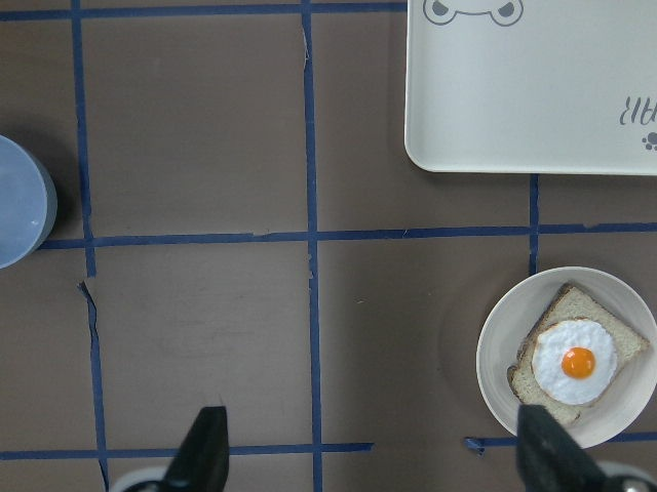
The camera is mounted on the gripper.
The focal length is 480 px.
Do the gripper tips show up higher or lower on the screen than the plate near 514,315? lower
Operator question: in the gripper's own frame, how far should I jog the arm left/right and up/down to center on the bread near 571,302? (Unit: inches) right 9.4 inches, down 1.6 inches
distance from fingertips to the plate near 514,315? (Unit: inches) 15.9 inches
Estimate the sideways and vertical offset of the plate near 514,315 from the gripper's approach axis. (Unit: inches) right 7.3 inches, down 2.2 inches
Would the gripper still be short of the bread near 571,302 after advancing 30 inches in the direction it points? no
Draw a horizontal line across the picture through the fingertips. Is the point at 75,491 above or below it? below
